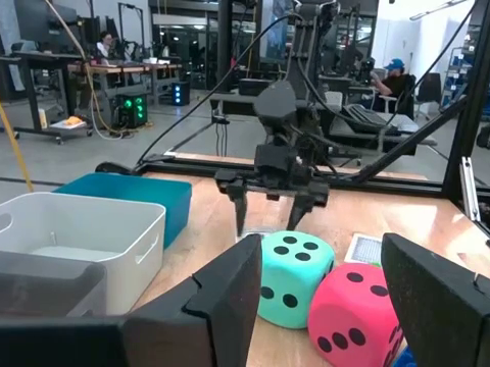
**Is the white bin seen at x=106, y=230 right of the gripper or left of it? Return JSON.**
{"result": "left"}

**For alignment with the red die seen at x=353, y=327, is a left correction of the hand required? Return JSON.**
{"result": false}

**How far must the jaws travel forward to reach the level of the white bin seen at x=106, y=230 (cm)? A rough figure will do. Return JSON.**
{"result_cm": 31}

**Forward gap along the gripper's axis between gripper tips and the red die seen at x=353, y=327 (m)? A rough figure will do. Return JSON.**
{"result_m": 0.13}

